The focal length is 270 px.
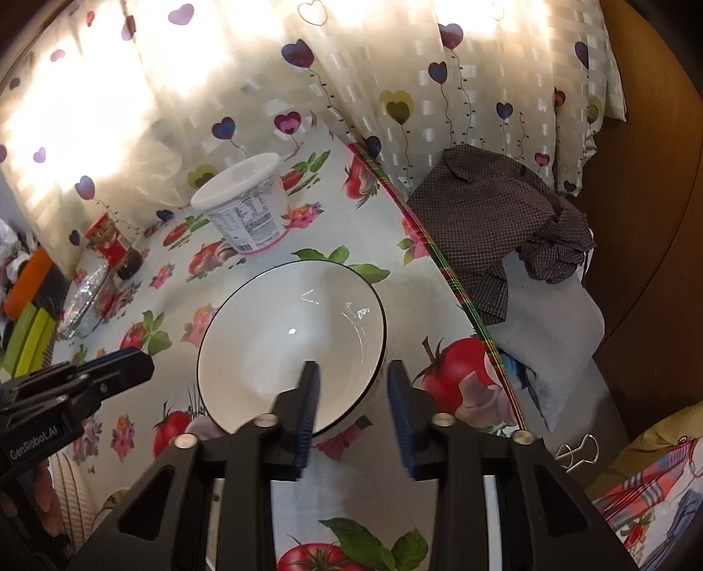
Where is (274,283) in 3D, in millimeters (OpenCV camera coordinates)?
(-51, -10, 178)

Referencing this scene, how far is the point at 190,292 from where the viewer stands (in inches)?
11.91

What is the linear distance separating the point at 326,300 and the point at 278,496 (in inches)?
5.47

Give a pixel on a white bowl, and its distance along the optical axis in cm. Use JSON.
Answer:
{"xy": [273, 343], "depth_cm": 17.8}

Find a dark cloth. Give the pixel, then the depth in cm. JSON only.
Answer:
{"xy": [497, 220], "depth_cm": 42.3}

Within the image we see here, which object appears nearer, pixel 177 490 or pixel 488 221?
pixel 177 490

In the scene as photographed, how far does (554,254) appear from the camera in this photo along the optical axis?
0.38 m

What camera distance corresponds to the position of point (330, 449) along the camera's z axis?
157mm

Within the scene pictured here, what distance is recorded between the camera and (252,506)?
0.144 ft

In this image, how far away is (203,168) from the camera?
449mm

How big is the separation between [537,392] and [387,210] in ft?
1.27

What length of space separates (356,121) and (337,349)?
0.41 metres

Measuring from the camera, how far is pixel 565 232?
361mm

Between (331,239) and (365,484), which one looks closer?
(365,484)

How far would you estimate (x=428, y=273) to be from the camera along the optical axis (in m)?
0.21

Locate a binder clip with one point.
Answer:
(576, 453)

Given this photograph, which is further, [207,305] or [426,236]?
[207,305]

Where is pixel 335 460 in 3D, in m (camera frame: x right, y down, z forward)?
(-0.010, 0.104, 0.152)

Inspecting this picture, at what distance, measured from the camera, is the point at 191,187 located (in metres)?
0.47

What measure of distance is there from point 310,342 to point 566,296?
47.3cm
